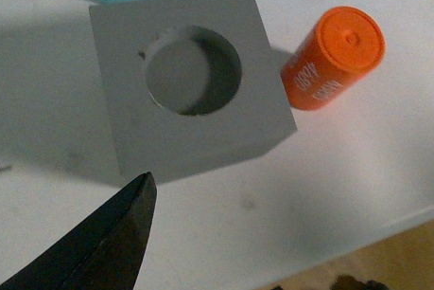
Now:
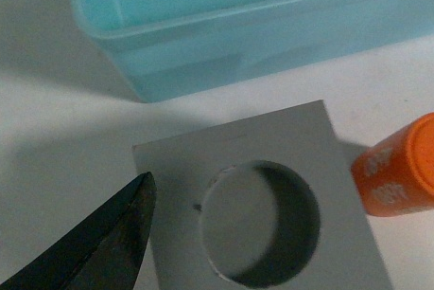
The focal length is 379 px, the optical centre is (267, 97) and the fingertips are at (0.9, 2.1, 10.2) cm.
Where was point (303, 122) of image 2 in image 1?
[233, 1]
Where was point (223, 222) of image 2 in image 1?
[163, 73]
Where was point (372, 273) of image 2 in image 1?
[281, 116]
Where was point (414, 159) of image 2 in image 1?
[323, 40]
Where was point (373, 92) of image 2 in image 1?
[305, 12]
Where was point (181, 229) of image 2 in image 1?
[127, 68]
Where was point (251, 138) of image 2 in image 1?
[188, 9]
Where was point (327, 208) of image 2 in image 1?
[247, 64]
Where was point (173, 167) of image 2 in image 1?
[122, 23]
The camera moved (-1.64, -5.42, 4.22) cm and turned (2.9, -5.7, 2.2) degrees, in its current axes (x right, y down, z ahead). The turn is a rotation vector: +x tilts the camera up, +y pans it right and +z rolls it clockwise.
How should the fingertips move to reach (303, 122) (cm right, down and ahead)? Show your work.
Same point in image 1: (233, 1)
Lens distortion: small
Without the rotation = (233, 1) rotated by (-2.9, 5.7, -2.2) degrees = (268, 22)
Disparity in y = 22 − 122 = -100 px
Pixels from centre = 22 − 97 = -75 px
Depth = (focal length × move down − pixels from centre × move ahead) / disparity = (379 × (-5.42) − (-75) × 4.22) / (-100) = (-2054.18 − (-316.5)) / (-100) = -1737.68 / (-100) = 17.4 cm
Right of the camera = (x − centre x) × depth / focal length = (303 − 267) × 17.4 / 379 = 1.7 cm
Down from the camera = (y − centre y) × depth / focal length = (122 − 97) × 17.4 / 379 = 1.1 cm
Offset = (right, down, depth) − fingertips = (1.7, 1.1, 17.4) − (0.9, 2.1, 10.2) = (0.8, -1.0, 7.2) cm
Would the fingertips close on that exact spot? no
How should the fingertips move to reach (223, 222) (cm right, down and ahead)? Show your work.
Same point in image 1: (163, 73)
Lens distortion: small
Without the rotation = (163, 73) rotated by (-2.9, 5.7, -2.2) degrees = (202, 96)
Disparity in y = 96 − 222 = -126 px
Pixels from centre = 96 − 97 = -1 px
Depth = (focal length × move down − pixels from centre × move ahead) / disparity = (379 × (-5.42) − (-1) × 4.22) / (-126) = (-2054.18 − (-4.22)) / (-126) = -2049.96 / (-126) = 16.3 cm
Right of the camera = (x − centre x) × depth / focal length = (223 − 267) × 16.3 / 379 = -1.9 cm
Down from the camera = (y − centre y) × depth / focal length = (222 − 97) × 16.3 / 379 = 5.4 cm
Offset = (right, down, depth) − fingertips = (-1.9, 5.4, 16.3) − (0.9, 2.1, 10.2) = (-2.8, 3.3, 6.1) cm
Would the fingertips close on that exact spot? no
